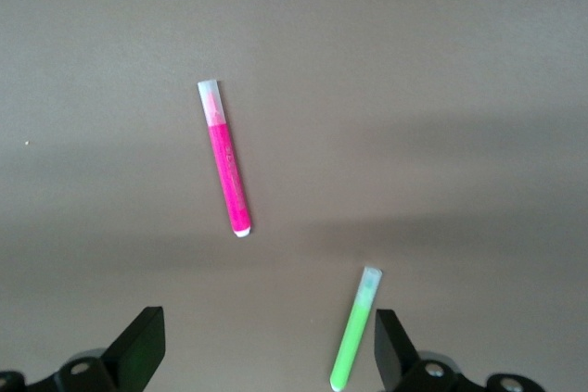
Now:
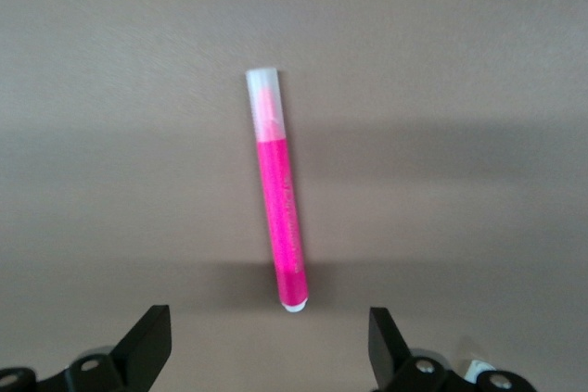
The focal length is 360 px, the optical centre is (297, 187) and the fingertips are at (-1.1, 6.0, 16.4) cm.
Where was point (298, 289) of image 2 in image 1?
[242, 221]
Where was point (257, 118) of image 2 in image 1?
[206, 111]
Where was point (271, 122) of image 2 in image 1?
[215, 113]
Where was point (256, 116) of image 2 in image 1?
[205, 110]
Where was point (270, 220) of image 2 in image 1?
[220, 177]
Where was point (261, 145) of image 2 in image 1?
[209, 129]
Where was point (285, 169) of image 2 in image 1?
[226, 142]
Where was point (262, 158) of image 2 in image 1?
[212, 137]
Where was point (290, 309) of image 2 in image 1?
[240, 234]
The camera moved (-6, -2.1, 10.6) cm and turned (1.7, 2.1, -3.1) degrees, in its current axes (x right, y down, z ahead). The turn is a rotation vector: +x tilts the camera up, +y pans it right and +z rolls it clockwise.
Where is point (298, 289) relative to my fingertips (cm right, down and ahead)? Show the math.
In image 1: (242, 221)
Lens distortion: small
With the camera's turn undone = (242, 221) rotated by (-1.7, -2.1, 3.1) degrees = (226, 229)
Parallax in x = 226 − 298 = -72 px
Pixels from centre = 226 − 297 = -71 px
Depth = (focal length × move right − pixels from centre × move ahead) / parallax = (360 × (-6) − (-71) × 10.6) / (-72) = (-2160 − (-752.6)) / (-72) = -1407.4 / (-72) = 19.5 cm
Right of the camera = (x − centre x) × depth / focal length = (298 − 297) × 19.5 / 360 = 0.1 cm
Down from the camera = (y − centre y) × depth / focal length = (289 − 187) × 19.5 / 360 = 5.5 cm
Offset = (right, down, depth) − fingertips = (0.1, 5.5, 19.5) − (-1.1, 6.0, 16.4) = (1.2, -0.5, 3.1) cm
Between the fingers? no
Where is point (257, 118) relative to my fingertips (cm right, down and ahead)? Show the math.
In image 1: (206, 111)
Lens distortion: small
With the camera's turn undone = (206, 111) rotated by (-1.7, -2.1, 3.1) degrees = (196, 116)
Parallax in x = 196 − 257 = -61 px
Pixels from centre = 196 − 297 = -101 px
Depth = (focal length × move right − pixels from centre × move ahead) / parallax = (360 × (-6) − (-101) × 10.6) / (-61) = (-2160 − (-1070.6)) / (-61) = -1089.4 / (-61) = 17.9 cm
Right of the camera = (x − centre x) × depth / focal length = (257 − 297) × 17.9 / 360 = -2.0 cm
Down from the camera = (y − centre y) × depth / focal length = (118 − 187) × 17.9 / 360 = -3.4 cm
Offset = (right, down, depth) − fingertips = (-2.0, -3.4, 17.9) − (-1.1, 6.0, 16.4) = (-0.9, -9.4, 1.5) cm
Between the fingers? no
